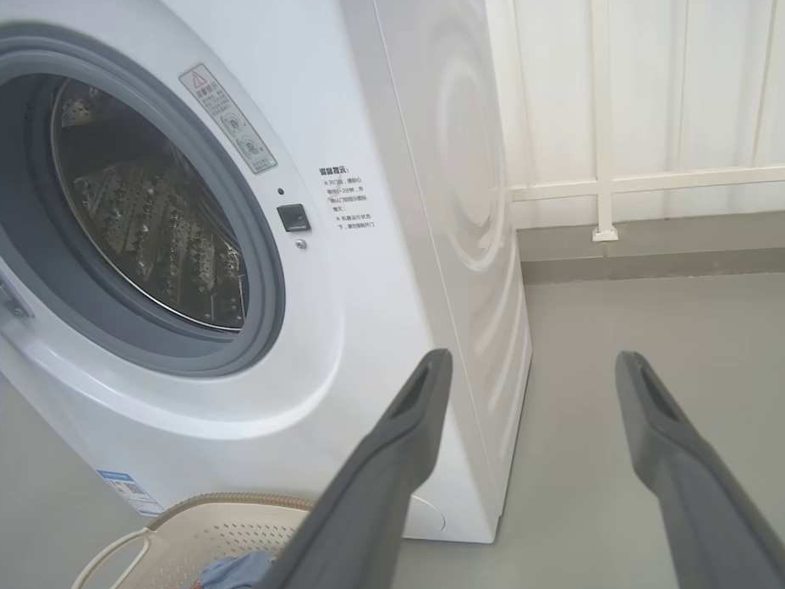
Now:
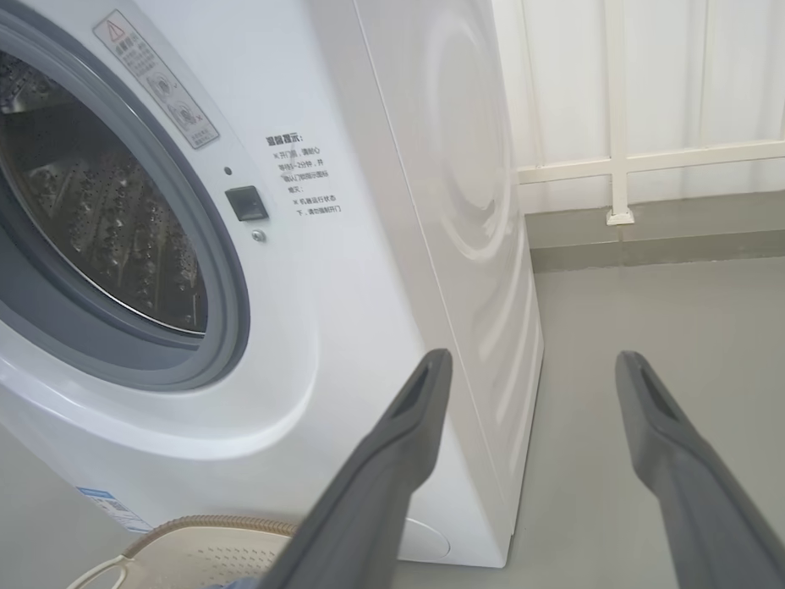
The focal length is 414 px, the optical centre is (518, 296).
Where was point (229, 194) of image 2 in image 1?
[280, 209]
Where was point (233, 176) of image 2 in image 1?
[285, 195]
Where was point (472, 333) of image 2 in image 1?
[470, 331]
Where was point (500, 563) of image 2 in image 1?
[489, 539]
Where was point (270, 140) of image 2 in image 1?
[322, 170]
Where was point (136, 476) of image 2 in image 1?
[159, 457]
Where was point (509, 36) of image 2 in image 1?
[506, 66]
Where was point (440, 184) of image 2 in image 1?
[447, 205]
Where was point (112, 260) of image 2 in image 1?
[139, 262]
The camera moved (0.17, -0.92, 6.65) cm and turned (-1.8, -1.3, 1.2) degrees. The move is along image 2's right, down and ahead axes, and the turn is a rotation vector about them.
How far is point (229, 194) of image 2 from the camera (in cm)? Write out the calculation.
In image 1: (280, 209)
Lens distortion: small
Corrected for the turn = (280, 209) rotated by (1.8, 1.3, -1.2) degrees = (289, 201)
Shift in x = 289 - 229 = 60 px
Pixels from centre = 289 - 518 = -229 px
Depth = (focal length * move right - pixels from centre * move ahead) / shift = (414 * 0.17 - (-229) * 6.65) / 60 = (70.38 - (-1522.85)) / 60 = 1593.23 / 60 = 26.6 cm
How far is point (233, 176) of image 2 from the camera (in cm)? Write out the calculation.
In image 1: (285, 195)
Lens distortion: small
Corrected for the turn = (285, 195) rotated by (1.8, 1.3, -1.2) degrees = (293, 187)
Shift in x = 293 - 233 = 60 px
Pixels from centre = 293 - 518 = -225 px
Depth = (focal length * move right - pixels from centre * move ahead) / shift = (414 * 0.17 - (-225) * 6.65) / 60 = (70.38 - (-1496.25)) / 60 = 1566.63 / 60 = 26.1 cm
